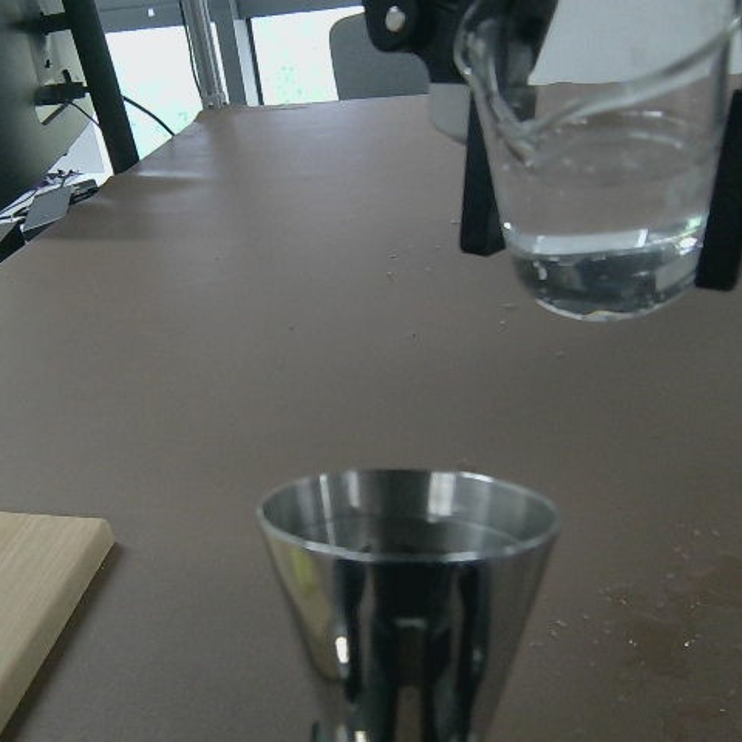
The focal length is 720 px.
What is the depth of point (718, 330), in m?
0.484
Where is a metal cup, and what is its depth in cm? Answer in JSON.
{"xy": [410, 571], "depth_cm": 9.3}
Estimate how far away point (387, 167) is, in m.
0.875
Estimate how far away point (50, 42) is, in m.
0.980
